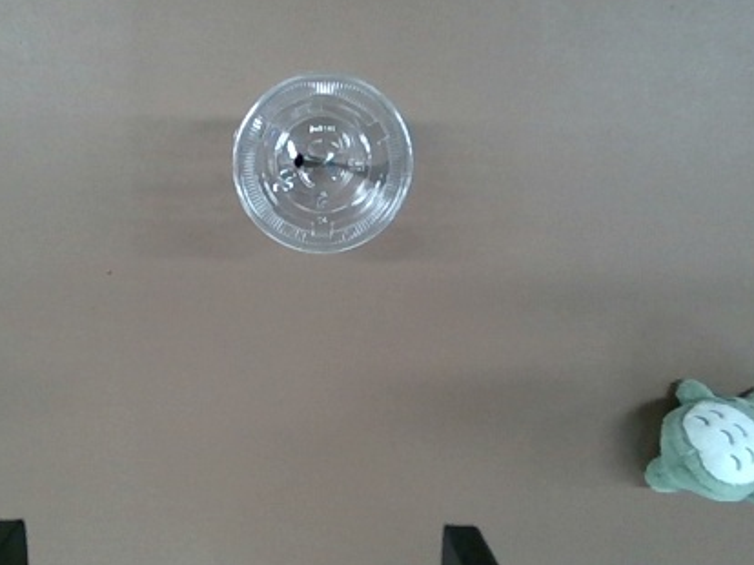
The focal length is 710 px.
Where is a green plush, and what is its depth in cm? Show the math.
Position in the image: (727, 451)
Edges: (716, 500), (733, 398)
Apparent size = √((733 - 716)² + (500 - 398)²) = 103 px
True size ≈ 7.8 cm
Depth = focal length · true size / apparent size = 710 · 7.8 / 103 = 53.8 cm
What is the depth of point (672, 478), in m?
0.550
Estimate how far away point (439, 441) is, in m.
0.578
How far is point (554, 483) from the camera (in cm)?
58.6
